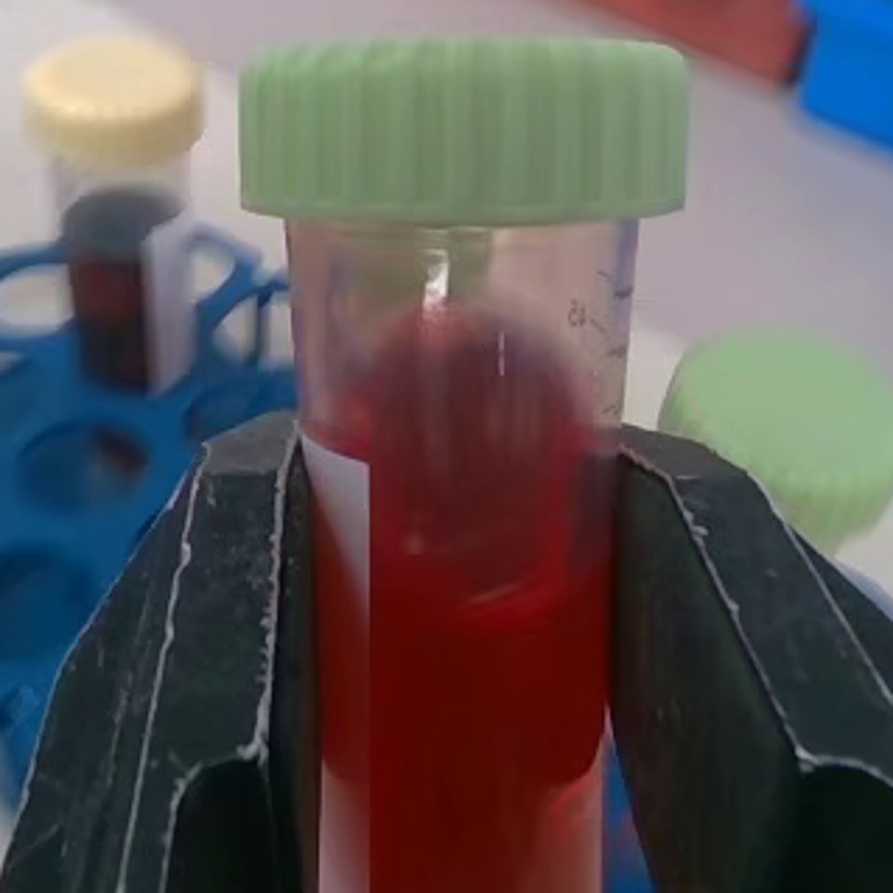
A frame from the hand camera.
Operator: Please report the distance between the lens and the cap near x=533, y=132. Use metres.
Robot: The camera is 0.070 m from the cap near x=533, y=132.
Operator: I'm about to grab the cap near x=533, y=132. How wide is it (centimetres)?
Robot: Somewhere near 1.2 cm.
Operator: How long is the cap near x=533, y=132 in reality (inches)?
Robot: It's about 1.2 in long.
